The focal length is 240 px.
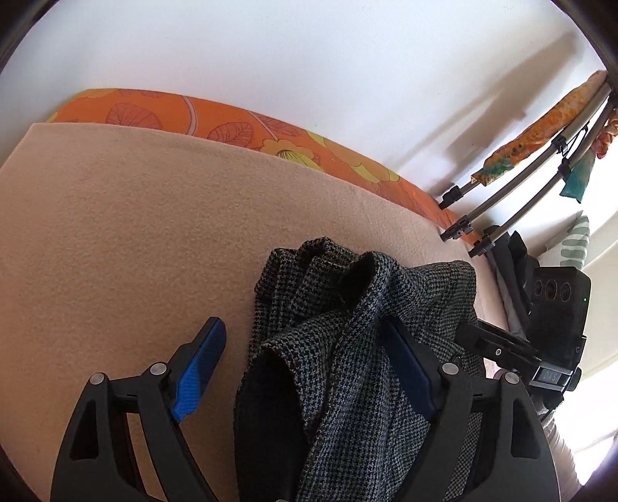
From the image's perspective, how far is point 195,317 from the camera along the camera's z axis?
0.394 ft

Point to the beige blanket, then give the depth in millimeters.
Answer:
(134,231), 122 millimeters

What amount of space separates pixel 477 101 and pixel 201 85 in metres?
0.354

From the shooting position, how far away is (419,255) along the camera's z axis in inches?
10.28

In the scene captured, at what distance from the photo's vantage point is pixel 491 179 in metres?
0.255

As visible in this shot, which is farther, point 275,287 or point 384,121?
point 384,121

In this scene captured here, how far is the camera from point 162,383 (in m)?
0.063

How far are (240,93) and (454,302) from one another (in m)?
0.293

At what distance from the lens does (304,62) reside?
7.53 inches

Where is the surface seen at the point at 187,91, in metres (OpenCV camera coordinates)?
(-0.139, -0.194, 0.204)

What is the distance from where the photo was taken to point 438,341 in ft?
0.440

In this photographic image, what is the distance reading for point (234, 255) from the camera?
0.489 feet

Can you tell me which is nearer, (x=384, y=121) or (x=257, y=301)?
(x=257, y=301)

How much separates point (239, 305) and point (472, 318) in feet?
0.550

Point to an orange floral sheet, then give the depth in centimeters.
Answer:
(231,124), 22.0 centimeters

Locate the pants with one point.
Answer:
[348, 347]

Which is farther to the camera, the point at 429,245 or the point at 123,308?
the point at 429,245

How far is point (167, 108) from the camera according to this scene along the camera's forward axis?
189 millimetres

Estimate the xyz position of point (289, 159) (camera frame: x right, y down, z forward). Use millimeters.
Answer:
(-16, -101, 233)

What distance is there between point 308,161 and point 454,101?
218 mm
